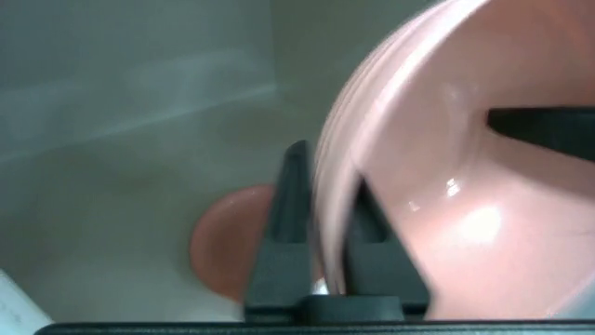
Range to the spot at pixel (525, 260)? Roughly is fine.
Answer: About 15cm from the camera.
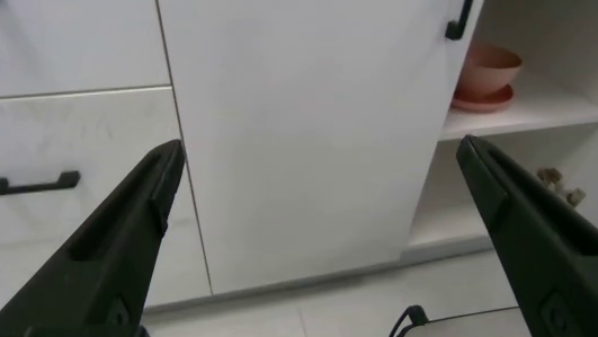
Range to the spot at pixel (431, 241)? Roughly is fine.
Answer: About 80cm from the camera.
